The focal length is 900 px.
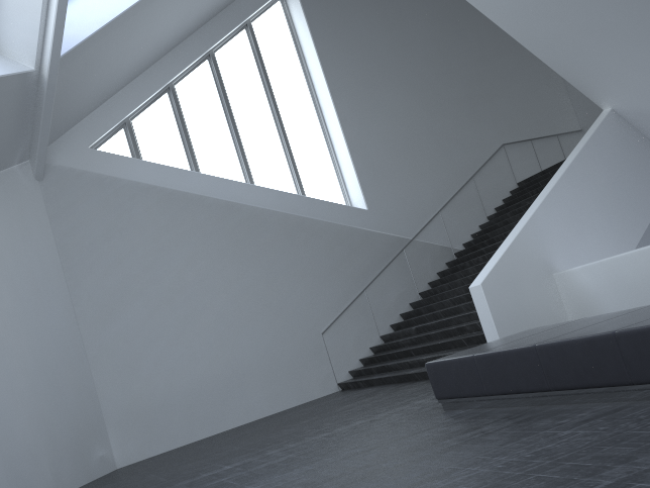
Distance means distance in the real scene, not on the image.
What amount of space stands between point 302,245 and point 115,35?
6.07 meters

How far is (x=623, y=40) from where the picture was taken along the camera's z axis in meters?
14.6

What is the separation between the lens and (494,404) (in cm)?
931

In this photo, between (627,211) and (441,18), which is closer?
(627,211)

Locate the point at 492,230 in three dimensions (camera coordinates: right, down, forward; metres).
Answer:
(3.98, -0.32, 21.87)

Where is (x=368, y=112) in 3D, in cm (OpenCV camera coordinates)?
(106, -319, 2188)

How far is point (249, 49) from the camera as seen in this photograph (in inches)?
831

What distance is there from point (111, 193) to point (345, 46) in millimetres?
7614

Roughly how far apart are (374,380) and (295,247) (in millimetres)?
3763

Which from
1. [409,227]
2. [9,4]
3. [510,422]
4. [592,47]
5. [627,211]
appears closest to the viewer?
[510,422]

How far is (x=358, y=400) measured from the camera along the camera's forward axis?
50.0 ft

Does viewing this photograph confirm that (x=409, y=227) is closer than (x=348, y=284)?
No

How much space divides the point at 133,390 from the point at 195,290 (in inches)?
95.9

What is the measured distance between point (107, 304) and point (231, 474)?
24.1 feet

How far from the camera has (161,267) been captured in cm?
1765

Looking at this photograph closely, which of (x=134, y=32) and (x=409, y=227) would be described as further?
(x=409, y=227)

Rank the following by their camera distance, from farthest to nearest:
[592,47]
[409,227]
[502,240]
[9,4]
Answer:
[409,227] > [502,240] > [592,47] > [9,4]

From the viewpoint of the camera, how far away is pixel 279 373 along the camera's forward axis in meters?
18.5

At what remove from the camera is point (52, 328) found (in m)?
15.4

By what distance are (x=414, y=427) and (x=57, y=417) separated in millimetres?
7409

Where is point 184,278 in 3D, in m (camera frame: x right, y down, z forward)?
(-2.83, 0.69, 17.86)

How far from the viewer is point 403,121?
22.4 metres

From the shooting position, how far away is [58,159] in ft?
55.7
